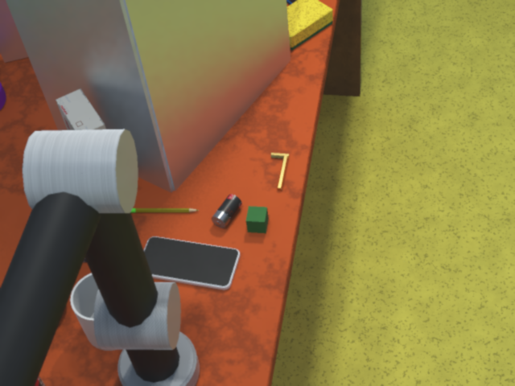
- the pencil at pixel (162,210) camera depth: 4 ft
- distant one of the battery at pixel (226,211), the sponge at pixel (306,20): the sponge
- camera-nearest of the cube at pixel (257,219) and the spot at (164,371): the spot at (164,371)
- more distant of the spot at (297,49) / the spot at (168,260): the spot at (297,49)
